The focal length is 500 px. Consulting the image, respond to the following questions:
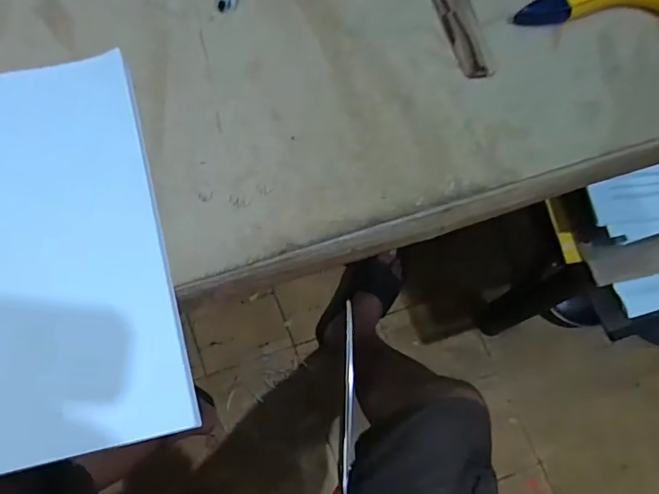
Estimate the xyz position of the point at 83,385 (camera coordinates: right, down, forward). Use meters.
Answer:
(-0.150, 0.085, 0.283)

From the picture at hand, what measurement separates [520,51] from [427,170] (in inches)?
5.12

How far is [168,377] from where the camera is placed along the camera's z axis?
0.292 m

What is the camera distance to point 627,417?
3.497 feet

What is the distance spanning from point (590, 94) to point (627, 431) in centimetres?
89.3

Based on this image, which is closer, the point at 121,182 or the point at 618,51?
the point at 121,182

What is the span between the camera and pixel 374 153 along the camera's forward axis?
1.263 feet

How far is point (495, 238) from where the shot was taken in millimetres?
1015

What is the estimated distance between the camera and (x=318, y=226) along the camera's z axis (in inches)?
14.00

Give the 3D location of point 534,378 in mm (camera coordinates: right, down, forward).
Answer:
(413, 276, 1059)

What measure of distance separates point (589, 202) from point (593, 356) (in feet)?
1.726

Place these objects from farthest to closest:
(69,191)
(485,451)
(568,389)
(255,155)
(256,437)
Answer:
(568,389), (256,437), (485,451), (255,155), (69,191)

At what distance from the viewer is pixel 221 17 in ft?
1.357

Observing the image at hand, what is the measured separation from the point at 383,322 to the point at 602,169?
70.7 centimetres

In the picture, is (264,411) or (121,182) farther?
(264,411)

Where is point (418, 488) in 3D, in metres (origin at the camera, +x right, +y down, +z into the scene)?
(0.089, 0.251, 0.505)

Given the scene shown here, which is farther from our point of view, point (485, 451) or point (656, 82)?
point (485, 451)

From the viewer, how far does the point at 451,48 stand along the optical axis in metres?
0.426

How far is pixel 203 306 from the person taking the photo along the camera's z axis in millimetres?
1018

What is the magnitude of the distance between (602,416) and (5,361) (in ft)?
3.693

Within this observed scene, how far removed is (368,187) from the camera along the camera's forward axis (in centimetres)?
37.2

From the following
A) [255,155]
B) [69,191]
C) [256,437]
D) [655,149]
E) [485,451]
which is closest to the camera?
[69,191]

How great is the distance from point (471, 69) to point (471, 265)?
67.2 centimetres
